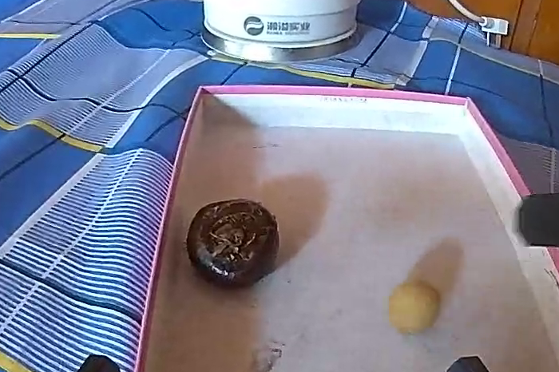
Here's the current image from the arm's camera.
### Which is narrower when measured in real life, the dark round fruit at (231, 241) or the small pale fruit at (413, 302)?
The small pale fruit.

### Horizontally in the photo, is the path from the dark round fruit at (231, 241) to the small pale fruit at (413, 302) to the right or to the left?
Right.

